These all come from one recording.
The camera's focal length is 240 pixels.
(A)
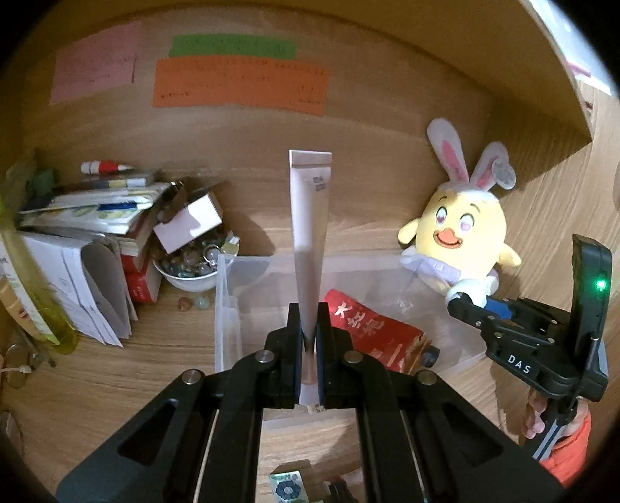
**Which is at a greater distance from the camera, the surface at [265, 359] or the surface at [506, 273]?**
surface at [506, 273]

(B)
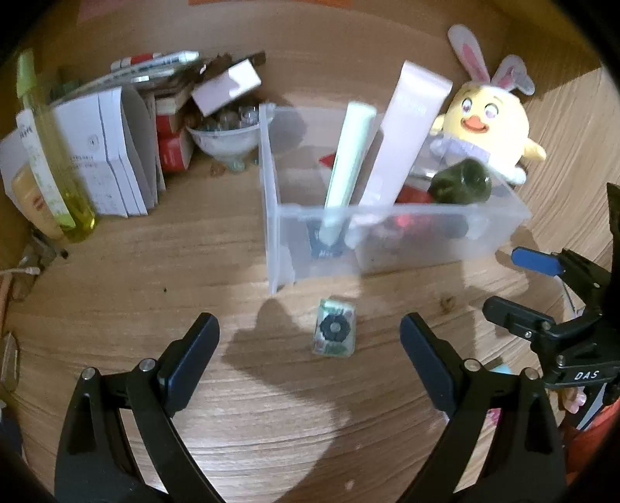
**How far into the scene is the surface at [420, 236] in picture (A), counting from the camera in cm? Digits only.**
35.8

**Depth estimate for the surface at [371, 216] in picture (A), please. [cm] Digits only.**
38.1

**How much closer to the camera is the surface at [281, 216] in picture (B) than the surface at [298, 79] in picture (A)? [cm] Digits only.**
11.9

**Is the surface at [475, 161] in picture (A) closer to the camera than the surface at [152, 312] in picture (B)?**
no

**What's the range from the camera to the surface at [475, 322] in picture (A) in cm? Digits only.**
16.3

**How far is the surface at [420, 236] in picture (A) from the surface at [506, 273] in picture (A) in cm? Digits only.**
18.1

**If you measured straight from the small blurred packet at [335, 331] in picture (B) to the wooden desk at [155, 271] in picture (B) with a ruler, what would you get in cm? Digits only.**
14.8

